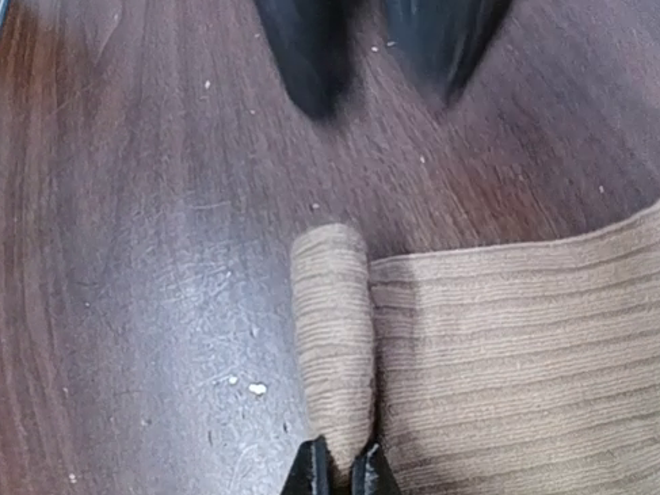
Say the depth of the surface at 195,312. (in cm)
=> 12.3 cm
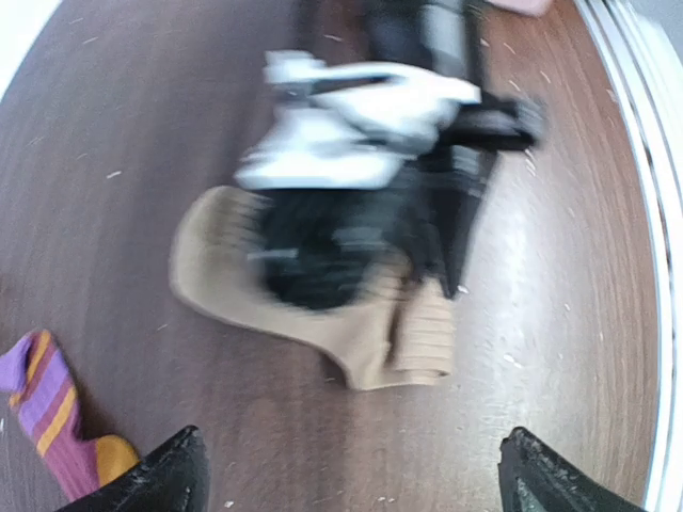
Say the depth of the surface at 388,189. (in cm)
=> 8.1 cm
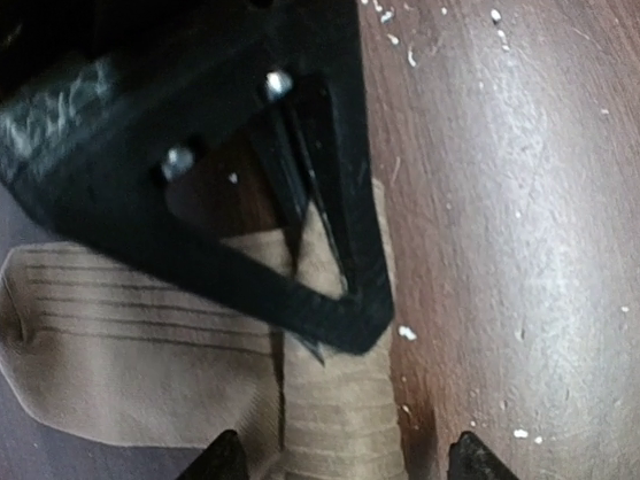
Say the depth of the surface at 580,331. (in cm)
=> 9.7 cm
